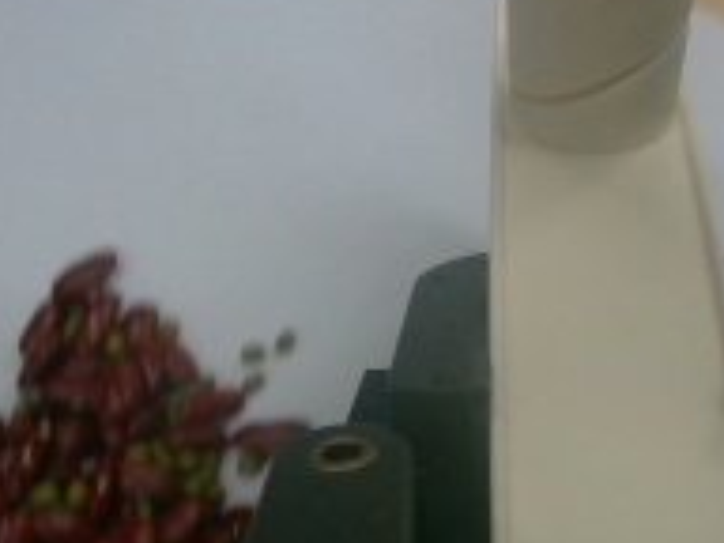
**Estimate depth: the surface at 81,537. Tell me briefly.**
17.2 cm from the camera.

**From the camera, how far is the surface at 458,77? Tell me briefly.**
Estimated at 26.5 cm.

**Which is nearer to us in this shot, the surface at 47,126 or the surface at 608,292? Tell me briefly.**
The surface at 608,292, by the look of it.

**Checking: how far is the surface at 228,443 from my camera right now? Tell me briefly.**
Looks like 18.6 cm.

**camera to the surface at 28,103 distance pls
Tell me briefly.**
The surface at 28,103 sits about 26.0 cm away.

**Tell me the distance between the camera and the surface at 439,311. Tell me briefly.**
The depth is 9.5 cm.

